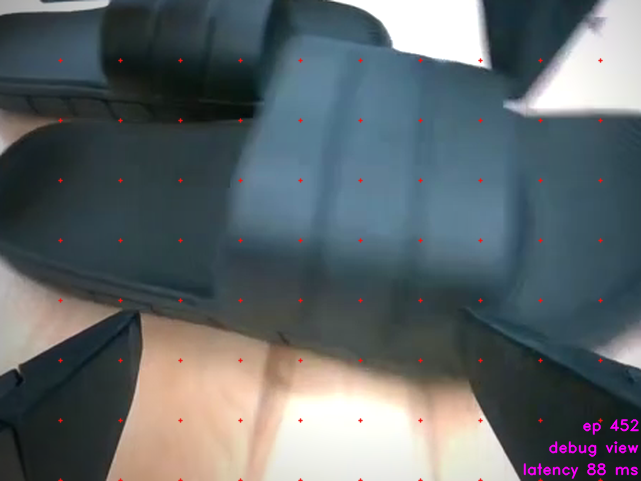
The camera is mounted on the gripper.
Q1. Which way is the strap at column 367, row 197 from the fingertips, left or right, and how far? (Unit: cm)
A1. Right 2.0 centimetres

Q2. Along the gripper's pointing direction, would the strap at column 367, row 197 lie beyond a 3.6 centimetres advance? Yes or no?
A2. No

